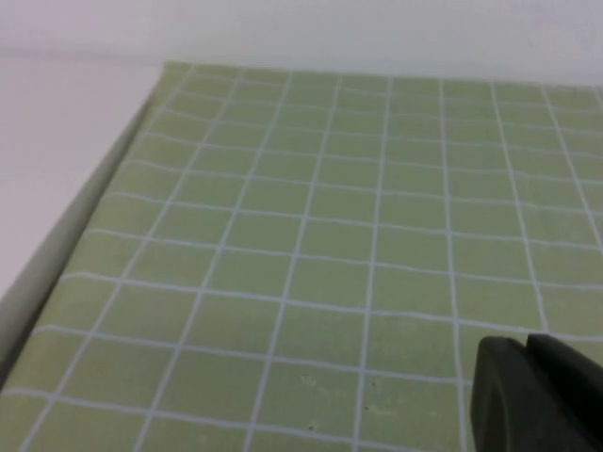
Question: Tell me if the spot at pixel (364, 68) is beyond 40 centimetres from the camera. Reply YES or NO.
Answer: YES.

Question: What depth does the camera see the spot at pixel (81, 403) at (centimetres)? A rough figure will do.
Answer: Close to 29 centimetres.

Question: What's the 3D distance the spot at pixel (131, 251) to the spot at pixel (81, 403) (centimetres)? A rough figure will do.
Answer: About 11 centimetres apart.

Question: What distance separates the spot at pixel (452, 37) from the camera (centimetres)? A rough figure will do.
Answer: Somewhere near 55 centimetres.

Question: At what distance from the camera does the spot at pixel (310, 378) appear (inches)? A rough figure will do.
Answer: Approximately 12 inches.

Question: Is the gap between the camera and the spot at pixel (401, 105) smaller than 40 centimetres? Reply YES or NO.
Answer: NO.

